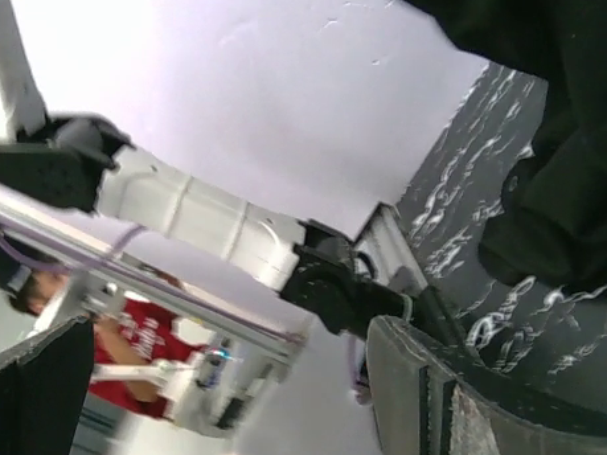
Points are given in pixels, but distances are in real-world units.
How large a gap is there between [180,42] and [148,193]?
346 millimetres

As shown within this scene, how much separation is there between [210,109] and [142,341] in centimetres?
119.1

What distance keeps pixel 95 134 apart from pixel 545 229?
38.4cm

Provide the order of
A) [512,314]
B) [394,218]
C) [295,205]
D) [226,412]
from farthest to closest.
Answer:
[226,412] > [295,205] > [394,218] > [512,314]

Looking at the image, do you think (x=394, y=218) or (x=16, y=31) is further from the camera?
(x=394, y=218)

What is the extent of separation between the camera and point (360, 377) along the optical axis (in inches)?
22.72

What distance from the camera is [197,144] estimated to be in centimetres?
78.5

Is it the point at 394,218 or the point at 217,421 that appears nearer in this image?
the point at 394,218

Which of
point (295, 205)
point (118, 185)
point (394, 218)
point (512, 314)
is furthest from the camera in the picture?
point (295, 205)

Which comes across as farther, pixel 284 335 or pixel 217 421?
pixel 217 421

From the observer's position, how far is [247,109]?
767 mm

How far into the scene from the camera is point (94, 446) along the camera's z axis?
7.705 ft

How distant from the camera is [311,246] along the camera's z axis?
1.629 feet

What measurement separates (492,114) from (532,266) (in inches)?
11.30

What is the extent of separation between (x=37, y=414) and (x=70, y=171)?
389mm

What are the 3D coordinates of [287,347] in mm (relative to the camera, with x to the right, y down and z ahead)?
(-28, 203, 870)

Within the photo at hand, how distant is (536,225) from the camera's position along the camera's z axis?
13.54 inches

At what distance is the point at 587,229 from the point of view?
0.31m

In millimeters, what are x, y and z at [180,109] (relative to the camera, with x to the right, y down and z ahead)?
(-181, -173, 763)

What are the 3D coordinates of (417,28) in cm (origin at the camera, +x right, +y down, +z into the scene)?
(15.1, -26.7, 73.4)

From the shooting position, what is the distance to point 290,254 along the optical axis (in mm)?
483

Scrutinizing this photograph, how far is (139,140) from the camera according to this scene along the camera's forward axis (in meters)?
0.78

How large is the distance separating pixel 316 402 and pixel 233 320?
0.721 feet
